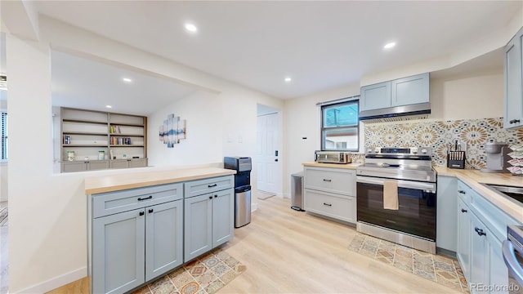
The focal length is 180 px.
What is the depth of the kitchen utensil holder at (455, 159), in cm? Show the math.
Endpoints: (446, 159), (465, 159)
Real size ≈ 23.7 cm
Size in the image = 465 - 446 = 19 px
Distance = focal length · real size / size in the image = 180 · 23.7 / 19 = 224.5 cm
